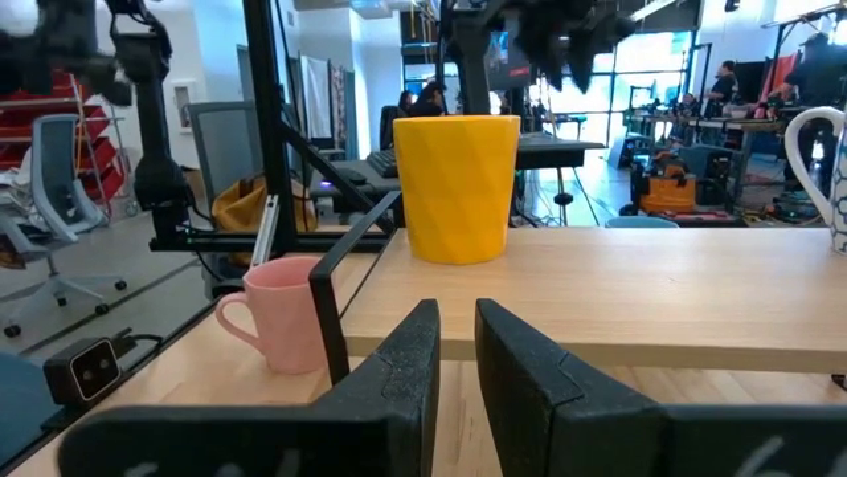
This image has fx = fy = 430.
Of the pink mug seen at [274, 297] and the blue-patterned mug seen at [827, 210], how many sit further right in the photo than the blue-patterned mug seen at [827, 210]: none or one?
none
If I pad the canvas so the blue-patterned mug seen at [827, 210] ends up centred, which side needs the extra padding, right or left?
right
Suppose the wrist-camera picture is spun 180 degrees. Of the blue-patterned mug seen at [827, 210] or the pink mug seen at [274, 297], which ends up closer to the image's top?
the pink mug
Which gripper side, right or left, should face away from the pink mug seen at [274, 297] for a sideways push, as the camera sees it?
right
